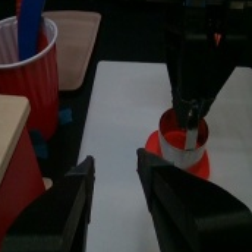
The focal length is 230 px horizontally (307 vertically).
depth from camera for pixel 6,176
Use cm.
17.3 cm.

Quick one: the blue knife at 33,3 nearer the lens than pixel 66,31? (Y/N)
Y.

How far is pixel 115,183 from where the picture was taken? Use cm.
27.0 cm.

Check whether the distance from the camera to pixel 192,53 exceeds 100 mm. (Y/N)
Y.

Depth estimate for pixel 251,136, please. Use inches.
12.1 in.

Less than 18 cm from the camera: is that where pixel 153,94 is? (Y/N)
N.

